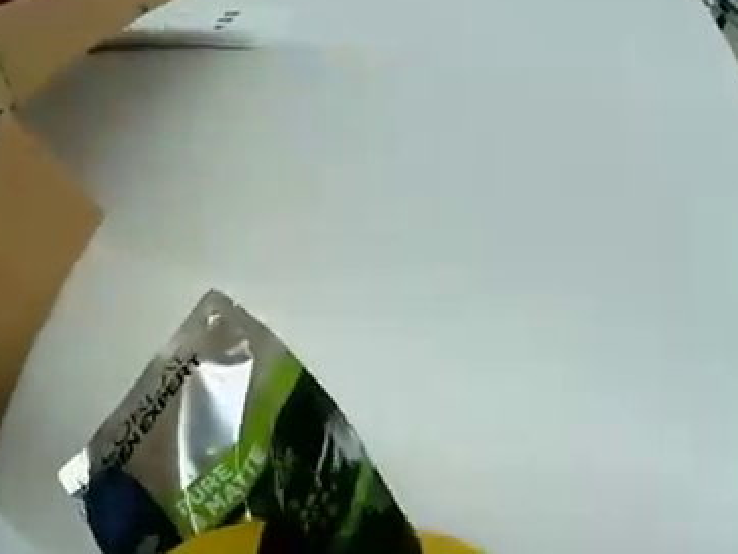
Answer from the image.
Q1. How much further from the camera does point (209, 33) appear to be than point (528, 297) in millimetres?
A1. 66

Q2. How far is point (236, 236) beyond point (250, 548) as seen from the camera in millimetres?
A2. 113

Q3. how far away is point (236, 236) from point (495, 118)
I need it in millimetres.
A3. 156

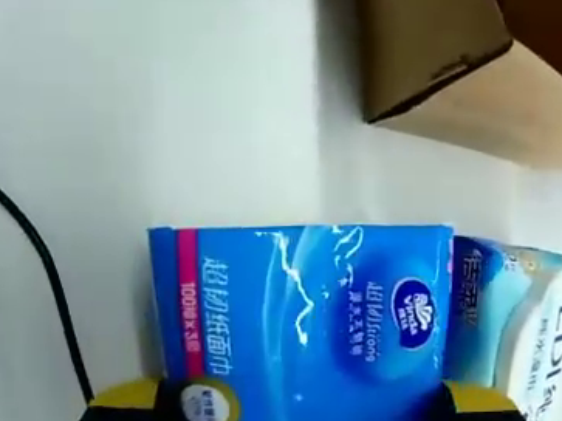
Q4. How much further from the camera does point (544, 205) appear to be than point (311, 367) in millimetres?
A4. 115

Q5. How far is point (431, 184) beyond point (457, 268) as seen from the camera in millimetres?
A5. 43

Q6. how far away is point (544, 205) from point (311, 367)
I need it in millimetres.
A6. 233

